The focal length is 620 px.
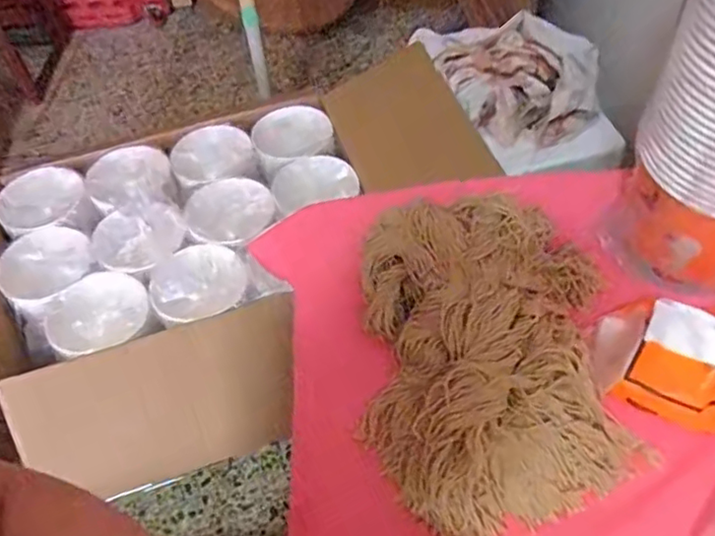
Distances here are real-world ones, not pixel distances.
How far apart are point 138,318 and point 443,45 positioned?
73.9 cm

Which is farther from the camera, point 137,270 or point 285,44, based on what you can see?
point 285,44

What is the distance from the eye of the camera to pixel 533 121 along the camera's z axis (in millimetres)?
1093

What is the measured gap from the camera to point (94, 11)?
2058 millimetres

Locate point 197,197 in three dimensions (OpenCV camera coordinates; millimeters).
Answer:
(-291, -128, 1144)

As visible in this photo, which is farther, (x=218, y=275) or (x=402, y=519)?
(x=218, y=275)

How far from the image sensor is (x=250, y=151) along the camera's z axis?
47.01 inches

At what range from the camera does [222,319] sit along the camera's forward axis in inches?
38.70

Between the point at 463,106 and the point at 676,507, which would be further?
the point at 463,106

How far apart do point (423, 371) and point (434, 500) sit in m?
0.110

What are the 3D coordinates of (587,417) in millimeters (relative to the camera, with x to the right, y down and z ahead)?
(194, 126, 520)

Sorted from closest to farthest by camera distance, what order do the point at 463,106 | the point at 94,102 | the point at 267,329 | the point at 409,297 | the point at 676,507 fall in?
the point at 676,507 → the point at 409,297 → the point at 267,329 → the point at 463,106 → the point at 94,102

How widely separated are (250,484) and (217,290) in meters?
0.447

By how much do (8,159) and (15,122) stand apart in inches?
4.21

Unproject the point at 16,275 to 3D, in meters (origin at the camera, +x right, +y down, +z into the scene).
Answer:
(-0.568, 0.013, 1.047)

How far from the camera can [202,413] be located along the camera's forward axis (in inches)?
38.43

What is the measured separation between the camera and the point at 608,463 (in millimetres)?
512

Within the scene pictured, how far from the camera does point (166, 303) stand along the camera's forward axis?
40.00 inches

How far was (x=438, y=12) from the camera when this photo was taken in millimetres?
1871

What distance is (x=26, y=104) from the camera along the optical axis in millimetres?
1851

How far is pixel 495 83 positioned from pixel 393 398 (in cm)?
72.0

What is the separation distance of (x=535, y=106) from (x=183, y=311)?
0.691m

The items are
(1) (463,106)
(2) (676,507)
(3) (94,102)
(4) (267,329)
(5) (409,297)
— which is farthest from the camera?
(3) (94,102)
